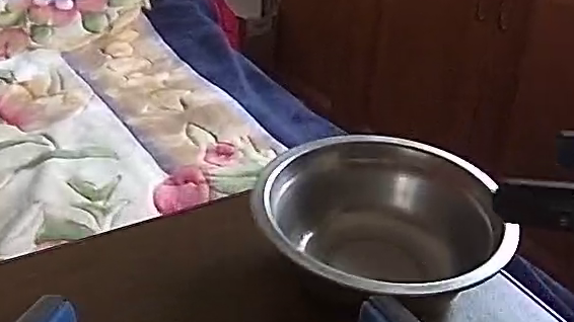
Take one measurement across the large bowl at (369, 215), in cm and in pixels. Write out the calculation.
Real size ≈ 12.8 cm
Opposite edges: (252, 207), (518, 236)
Apparent size = √((518 - 252)² + (236 - 207)²) = 268 px
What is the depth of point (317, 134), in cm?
107.6
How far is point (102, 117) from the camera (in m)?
1.042
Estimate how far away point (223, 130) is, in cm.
102.5
